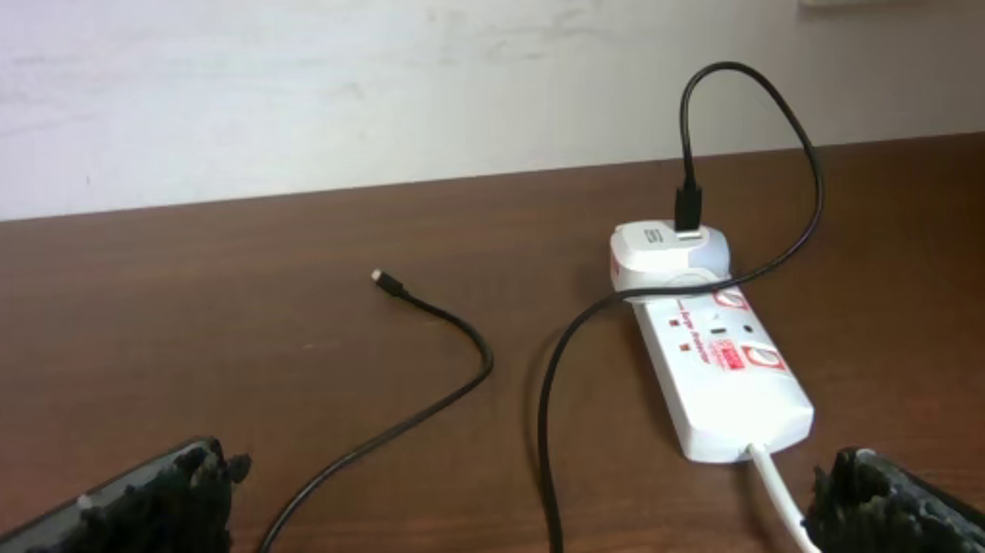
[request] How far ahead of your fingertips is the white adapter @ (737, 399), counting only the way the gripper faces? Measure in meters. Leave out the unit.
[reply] 0.173
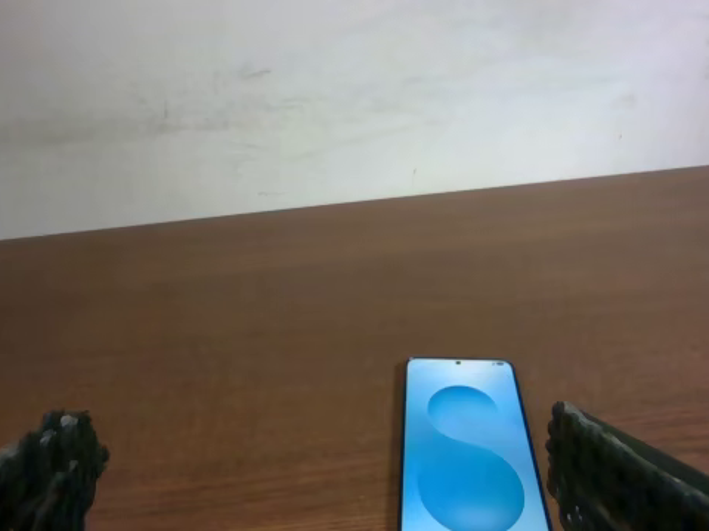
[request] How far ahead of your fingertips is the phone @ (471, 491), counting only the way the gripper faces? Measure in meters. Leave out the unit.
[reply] 0.106
